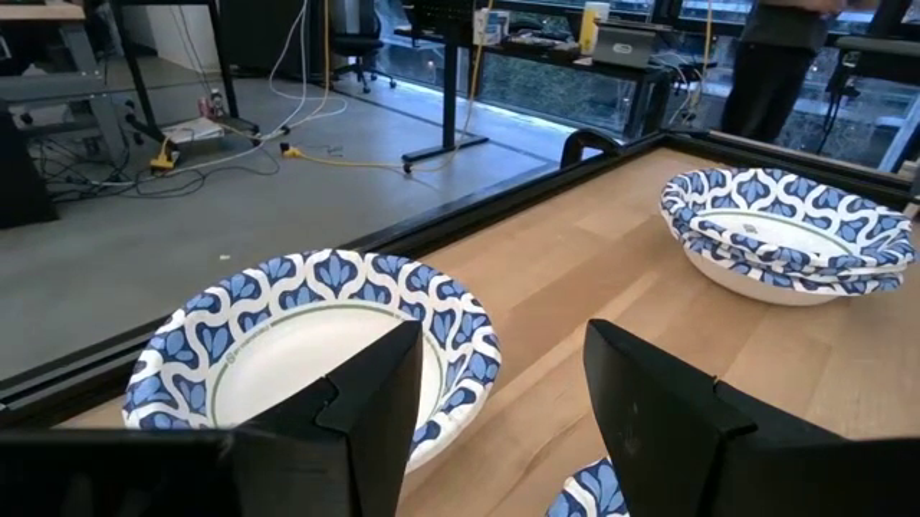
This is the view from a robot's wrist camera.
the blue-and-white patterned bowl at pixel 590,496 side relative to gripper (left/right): right
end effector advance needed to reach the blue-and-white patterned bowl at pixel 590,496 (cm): 4.5
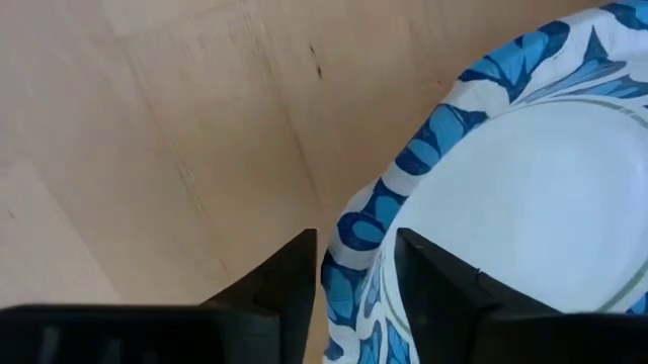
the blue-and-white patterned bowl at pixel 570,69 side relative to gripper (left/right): right
